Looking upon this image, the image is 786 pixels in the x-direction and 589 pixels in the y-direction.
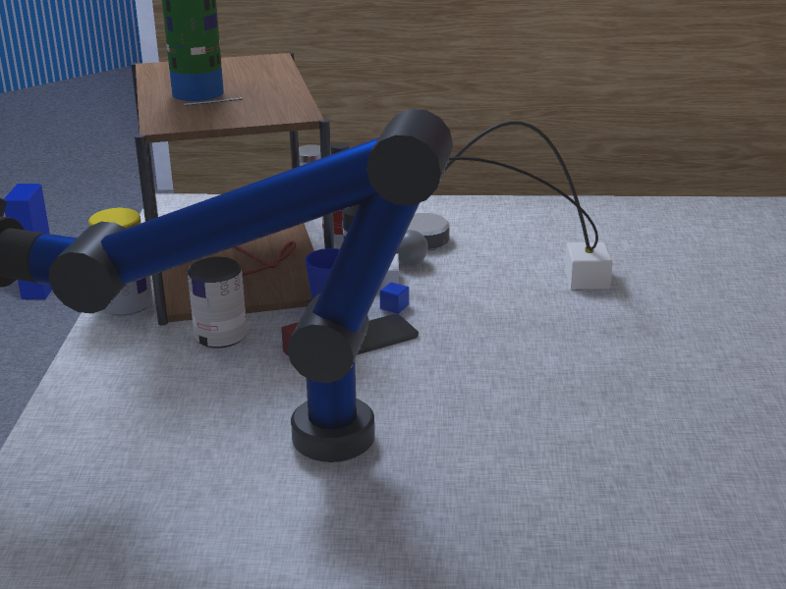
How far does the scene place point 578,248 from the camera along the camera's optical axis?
1.697 metres

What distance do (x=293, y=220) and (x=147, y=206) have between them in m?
0.409

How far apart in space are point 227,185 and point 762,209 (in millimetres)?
1037

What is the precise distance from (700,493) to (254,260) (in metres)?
0.814

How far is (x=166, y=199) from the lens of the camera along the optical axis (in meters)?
2.011

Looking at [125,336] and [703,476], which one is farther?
[125,336]

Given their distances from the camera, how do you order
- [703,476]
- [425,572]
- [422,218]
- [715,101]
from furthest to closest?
[715,101] > [422,218] > [703,476] > [425,572]

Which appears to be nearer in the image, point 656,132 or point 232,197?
point 232,197

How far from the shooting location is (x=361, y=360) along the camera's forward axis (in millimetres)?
1507

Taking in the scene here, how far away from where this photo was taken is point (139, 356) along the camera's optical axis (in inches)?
59.90

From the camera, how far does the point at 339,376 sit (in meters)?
1.249

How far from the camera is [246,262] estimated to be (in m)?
1.753

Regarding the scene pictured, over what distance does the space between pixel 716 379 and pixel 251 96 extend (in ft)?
2.523

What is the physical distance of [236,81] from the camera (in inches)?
66.12

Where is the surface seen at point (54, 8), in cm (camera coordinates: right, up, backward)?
(-150.0, 126.9, -488.2)

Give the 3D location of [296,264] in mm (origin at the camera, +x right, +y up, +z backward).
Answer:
(-153, 47, -1745)

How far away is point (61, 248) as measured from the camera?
4.074 ft
